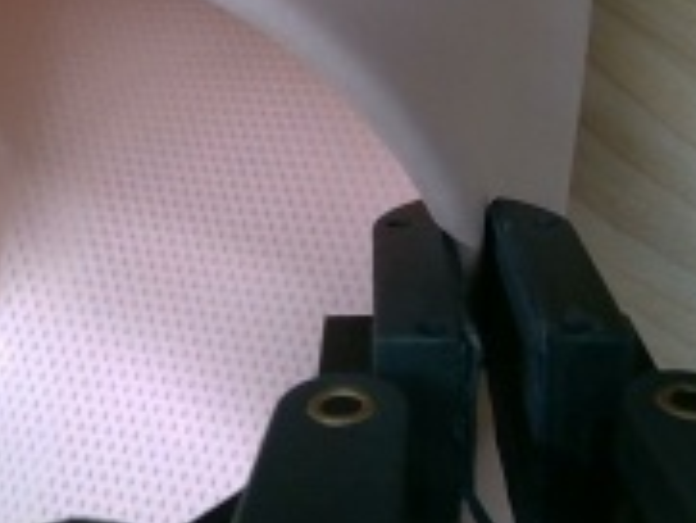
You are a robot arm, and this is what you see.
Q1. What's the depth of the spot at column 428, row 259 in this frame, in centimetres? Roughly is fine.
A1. 9 centimetres

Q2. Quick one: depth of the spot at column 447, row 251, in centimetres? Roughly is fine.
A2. 9 centimetres

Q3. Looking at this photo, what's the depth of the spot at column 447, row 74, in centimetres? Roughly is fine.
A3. 10 centimetres

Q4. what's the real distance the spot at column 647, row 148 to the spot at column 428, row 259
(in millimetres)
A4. 114 millimetres

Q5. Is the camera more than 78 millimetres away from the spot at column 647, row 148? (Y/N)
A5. Y

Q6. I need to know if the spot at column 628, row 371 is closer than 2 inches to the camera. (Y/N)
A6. N

